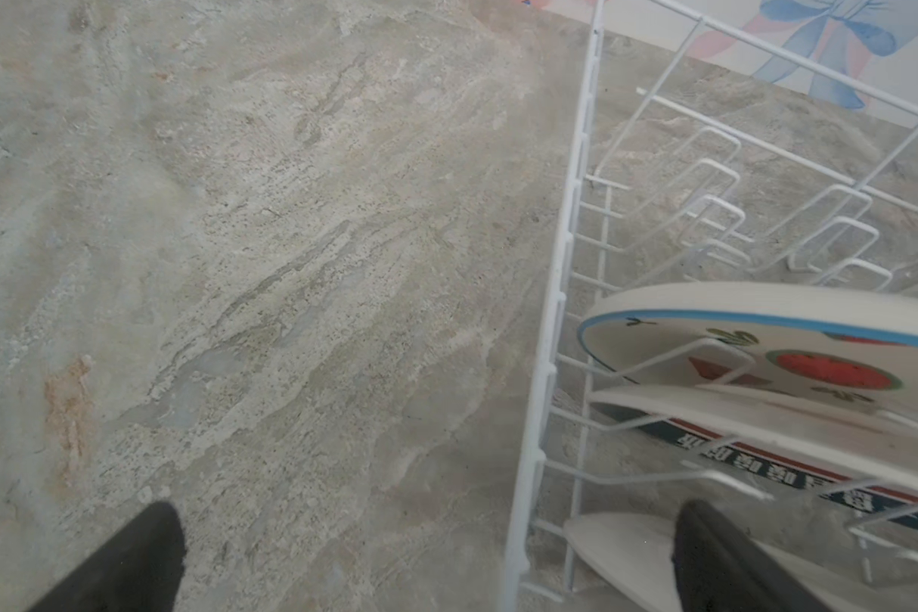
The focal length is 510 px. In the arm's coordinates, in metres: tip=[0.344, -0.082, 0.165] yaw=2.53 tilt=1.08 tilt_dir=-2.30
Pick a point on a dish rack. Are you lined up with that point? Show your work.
Dish rack: at (665, 222)
Spot straight below the gripper: (350, 578)
Gap right in the image: about 0.203 m
Gap up in the image: about 0.195 m
Image right, in the arm's axes = (cos(yaw), sin(yaw)) = (cos(2.53), sin(2.53)) = (-0.819, 0.574)
Image up, in the arm's axes = (-sin(yaw), cos(yaw)) = (-0.574, -0.819)
Move = gap right * image right + gap up * image up = 0.203 * (-0.819, 0.574) + 0.195 * (-0.574, -0.819) = (-0.278, -0.043) m
Goal = tip + move = (0.344, -0.082) + (-0.278, -0.043) = (0.066, -0.125) m
Length of the move = sqrt((-0.278)^2 + (-0.043)^2) = 0.281 m
Lined up (within 0.02 m)? 0.281 >= 0.02, so no
